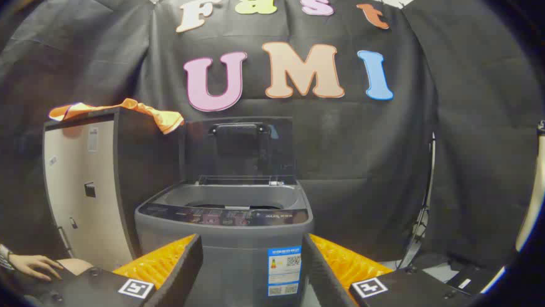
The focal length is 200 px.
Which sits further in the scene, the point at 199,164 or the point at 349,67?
the point at 349,67

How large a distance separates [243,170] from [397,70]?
898 millimetres

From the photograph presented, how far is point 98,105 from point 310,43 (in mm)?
984

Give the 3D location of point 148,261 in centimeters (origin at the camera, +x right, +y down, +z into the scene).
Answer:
(-7.2, 7.3, 8.7)

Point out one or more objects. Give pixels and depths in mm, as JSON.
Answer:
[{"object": "tall cabinet", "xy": [88, 193], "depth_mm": 321}, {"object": "grey top-loading washing machine", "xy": [228, 261], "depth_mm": 326}, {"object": "orange cloth", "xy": [167, 121], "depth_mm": 483}]

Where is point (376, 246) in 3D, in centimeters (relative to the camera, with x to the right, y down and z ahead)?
(54.1, 53.8, 84.3)

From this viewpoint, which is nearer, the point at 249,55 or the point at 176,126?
the point at 176,126

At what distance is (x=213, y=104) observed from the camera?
2.714 ft

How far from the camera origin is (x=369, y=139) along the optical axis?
80.5cm

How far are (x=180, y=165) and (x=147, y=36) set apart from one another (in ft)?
2.84

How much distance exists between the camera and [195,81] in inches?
32.63

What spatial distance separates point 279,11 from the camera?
2.616 ft

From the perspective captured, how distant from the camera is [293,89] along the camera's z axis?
78.6 cm

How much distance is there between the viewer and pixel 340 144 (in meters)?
0.81

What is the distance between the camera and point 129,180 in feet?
1.16

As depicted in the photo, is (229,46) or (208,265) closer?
(208,265)

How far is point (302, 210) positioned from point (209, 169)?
0.35 metres

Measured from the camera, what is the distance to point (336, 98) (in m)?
0.80
